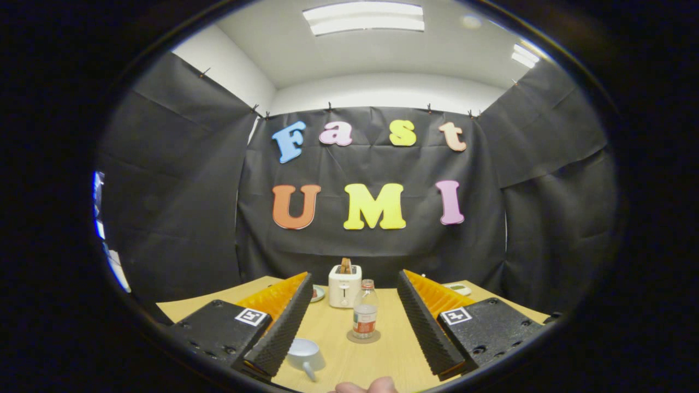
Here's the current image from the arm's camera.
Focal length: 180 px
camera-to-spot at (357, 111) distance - 126 cm
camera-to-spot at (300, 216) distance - 104 cm
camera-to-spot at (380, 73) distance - 156 cm
